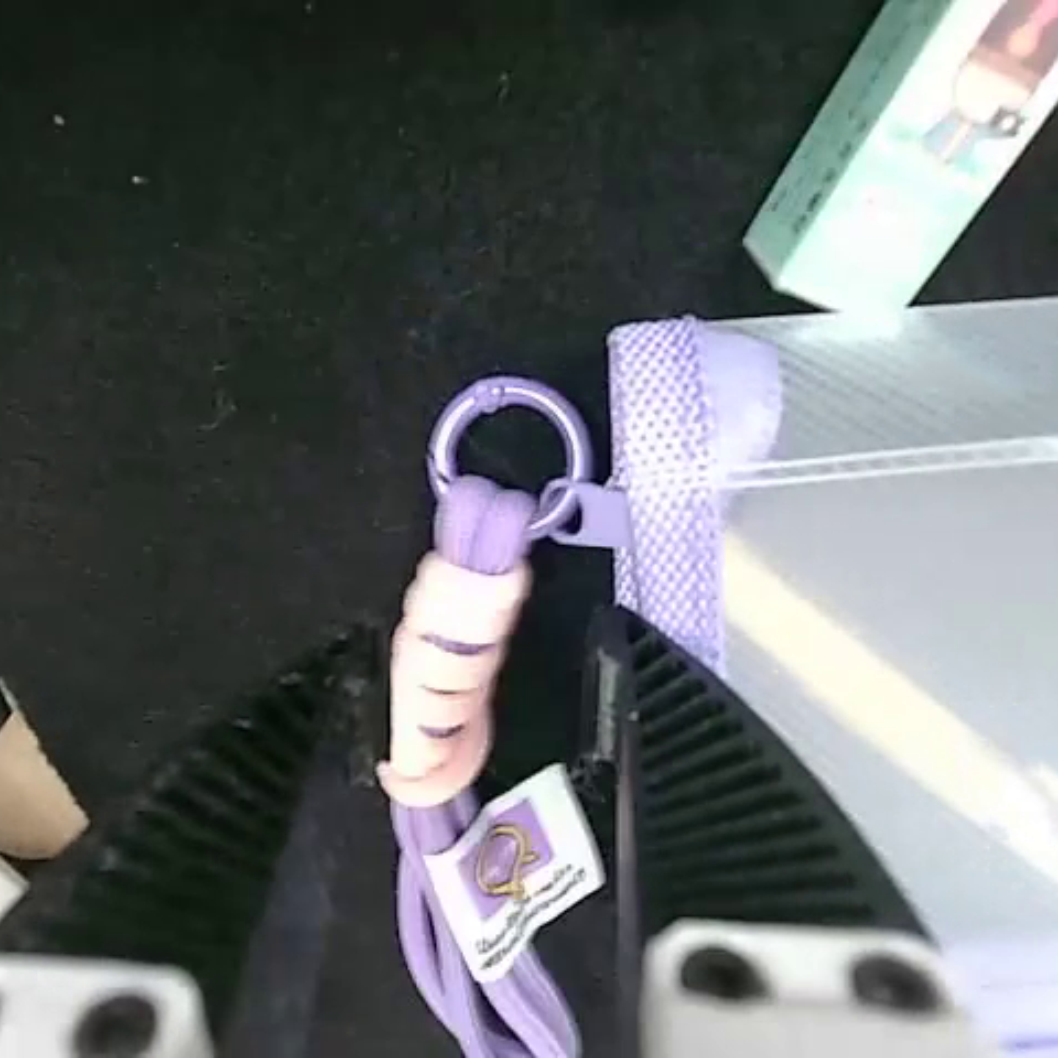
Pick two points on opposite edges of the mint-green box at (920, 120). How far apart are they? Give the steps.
True span ≈ 2.3 cm
Endpoints: (847, 66), (1001, 180)
Span in pixels = √((1001 - 847)² + (180 - 66)²) = 192 px
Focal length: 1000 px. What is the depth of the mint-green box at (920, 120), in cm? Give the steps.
Depth = focal length × true span / span in pixels = 1000 × 2.3 / 192 = 12.0 cm
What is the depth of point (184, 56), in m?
0.129
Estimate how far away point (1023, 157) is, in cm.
12.8
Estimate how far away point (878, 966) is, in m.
0.079
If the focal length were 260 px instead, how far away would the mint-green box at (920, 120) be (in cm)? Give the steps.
Depth = focal length × true span / span in pixels = 260 × 2.3 / 192 = 3.1 cm
